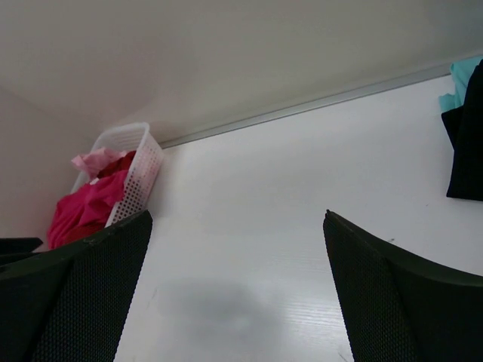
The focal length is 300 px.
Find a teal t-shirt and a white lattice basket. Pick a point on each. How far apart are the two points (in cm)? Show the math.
Teal t-shirt: pixel (462, 75), depth ≈ 45.3 cm
White lattice basket: pixel (139, 170), depth ≈ 75.9 cm
Gap across the image ≈ 62.4 cm
Depth gap = 75.9 - 45.3 = 30.6 cm
Distance = sqrt(gap across the image^2 + depth gap^2) = sqrt(62.4^2 + 30.6^2) = 69.5 cm
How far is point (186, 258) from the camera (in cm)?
64.2
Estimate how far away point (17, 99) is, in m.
0.801
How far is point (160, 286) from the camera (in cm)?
64.7
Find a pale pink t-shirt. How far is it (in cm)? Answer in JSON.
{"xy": [94, 160], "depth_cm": 88.0}
